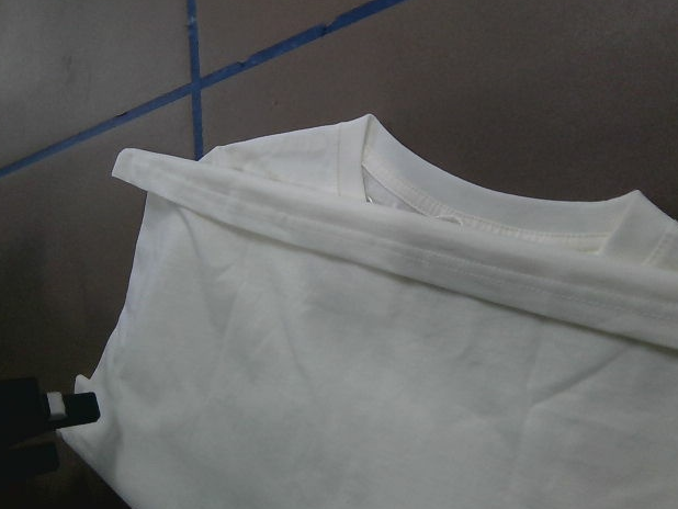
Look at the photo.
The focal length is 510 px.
I want to know how far the collar at (496, 214) is from the camera. Answer in m. A rough figure will do. Digits only.
0.29

How far into the scene is the spot at pixel (454, 166), counting from the camera? Answer in m. A rough figure will do. Digits only.
0.30

How much distance separates the camera from the spot at pixel (469, 126)? Answer in m. A rough figure will do. Digits only.
0.30

Compute the depth of the spot at pixel (598, 207) in camera coordinates. Answer in m. A rough figure will do. Digits only.
0.26

Estimate depth: the spot at pixel (553, 26). Answer in m. A rough figure will do. Digits only.
0.28

does the spot at pixel (356, 241) sit closer to the lens than the spot at pixel (522, 340) does
Write 1 for yes and 0 for no.
0

Say the depth of the spot at pixel (215, 348). Answer in m. A rough figure will do. Digits only.
0.37

How much distance lies between the collar at (496, 214) and the spot at pixel (356, 241), point to point? Answer in m. A rough figure will do. Digits only.
0.09

